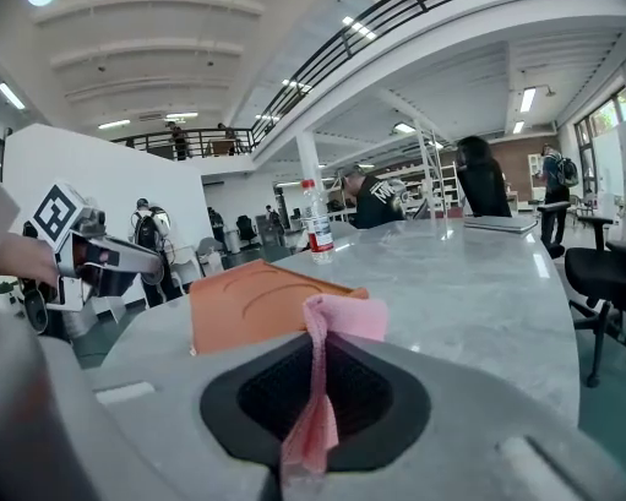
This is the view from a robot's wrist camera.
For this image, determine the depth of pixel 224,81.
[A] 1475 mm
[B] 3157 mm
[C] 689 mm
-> [B]
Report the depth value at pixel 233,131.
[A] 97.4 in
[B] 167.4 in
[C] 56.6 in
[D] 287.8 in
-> [B]
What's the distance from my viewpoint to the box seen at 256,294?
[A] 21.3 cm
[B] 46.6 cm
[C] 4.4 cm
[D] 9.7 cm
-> [A]
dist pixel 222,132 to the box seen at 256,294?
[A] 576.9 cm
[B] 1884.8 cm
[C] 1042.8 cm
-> [A]
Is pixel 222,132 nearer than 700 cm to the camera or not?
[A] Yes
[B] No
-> [A]
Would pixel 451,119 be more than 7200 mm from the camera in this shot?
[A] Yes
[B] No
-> [B]
